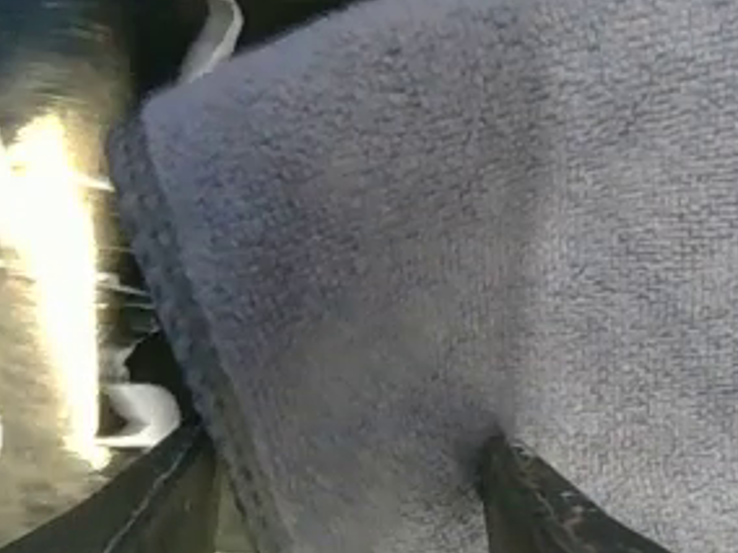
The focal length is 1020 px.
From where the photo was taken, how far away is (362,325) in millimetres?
139

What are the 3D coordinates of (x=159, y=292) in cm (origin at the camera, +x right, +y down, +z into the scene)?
(-2.9, 0.2, 13.9)

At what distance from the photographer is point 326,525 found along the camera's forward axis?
0.478 feet

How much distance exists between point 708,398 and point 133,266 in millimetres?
84

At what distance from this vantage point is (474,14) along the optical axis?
0.129 meters

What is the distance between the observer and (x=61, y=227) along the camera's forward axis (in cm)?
14.1

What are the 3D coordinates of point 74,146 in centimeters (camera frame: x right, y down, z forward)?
(-4.0, -1.7, 13.7)

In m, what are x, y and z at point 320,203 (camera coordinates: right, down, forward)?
(-0.006, -0.009, 0.133)

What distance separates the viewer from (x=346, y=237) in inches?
5.31

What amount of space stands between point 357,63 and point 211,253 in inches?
1.23

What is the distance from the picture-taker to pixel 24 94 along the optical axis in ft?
0.440

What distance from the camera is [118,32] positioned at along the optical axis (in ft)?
0.435

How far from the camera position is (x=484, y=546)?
149 millimetres

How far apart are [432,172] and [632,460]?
5.2 centimetres

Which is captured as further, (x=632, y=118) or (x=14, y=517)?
(x=14, y=517)

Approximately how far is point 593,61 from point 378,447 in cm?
6.0

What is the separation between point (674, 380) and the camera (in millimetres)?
143

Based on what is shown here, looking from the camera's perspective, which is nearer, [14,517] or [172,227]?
[172,227]

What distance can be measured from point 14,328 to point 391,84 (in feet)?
0.211
